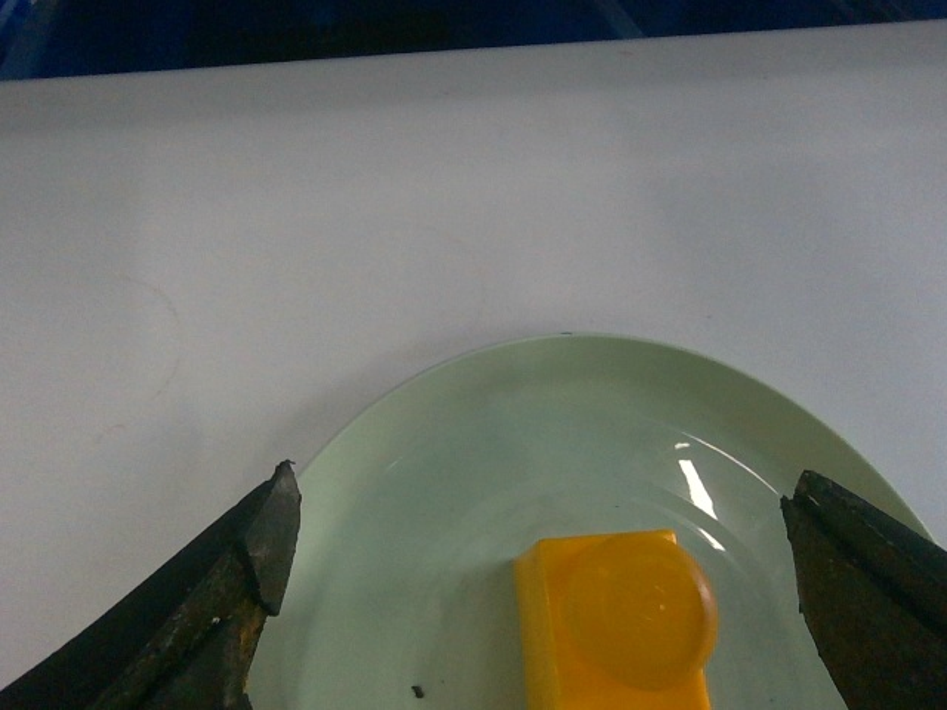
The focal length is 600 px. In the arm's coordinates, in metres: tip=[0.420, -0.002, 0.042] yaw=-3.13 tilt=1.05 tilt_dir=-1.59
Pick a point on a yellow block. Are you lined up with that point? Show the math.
Yellow block: pixel (616, 621)
Where the gripper would land if lowered vertically: (510, 572)
Error right in the picture ≈ 0.015 m
Error up in the picture ≈ -0.017 m
Picture right, in the arm's axes = (cos(yaw), sin(yaw)) = (cos(-3.13), sin(-3.13)) = (-1.000, -0.012)
Picture up, in the arm's axes = (-sin(yaw), cos(yaw)) = (0.012, -1.000)
Move = error right × picture right + error up × picture up = 0.015 × (-1.000, -0.012) + (-0.017) × (0.012, -1.000) = (-0.015, 0.017) m
Goal = tip + move = (0.420, -0.002) + (-0.015, 0.017) = (0.405, 0.015) m
Length of the move = √((-0.015)² + 0.017²) = 0.023 m
Lined up (within 0.02 m)? 0.023 ≥ 0.02, so no
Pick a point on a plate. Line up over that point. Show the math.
Plate: pixel (429, 475)
Where the gripper would land if lowered vertically: (510, 572)
Error right in the picture ≈ -0.022 m
Error up in the picture ≈ 0.027 m
Picture right, in the arm's axes = (cos(yaw), sin(yaw)) = (cos(-3.13), sin(-3.13)) = (-1.000, -0.012)
Picture up, in the arm's axes = (-sin(yaw), cos(yaw)) = (0.012, -1.000)
Move = error right × picture right + error up × picture up = -0.022 × (-1.000, -0.012) + 0.027 × (0.012, -1.000) = (0.022, -0.027) m
Goal = tip + move = (0.420, -0.002) + (0.022, -0.027) = (0.442, -0.029) m
Length of the move = √(0.022² + (-0.027)²) = 0.035 m
Lined up before the move (within 0.02 m)? 0.035 ≥ 0.02, so no
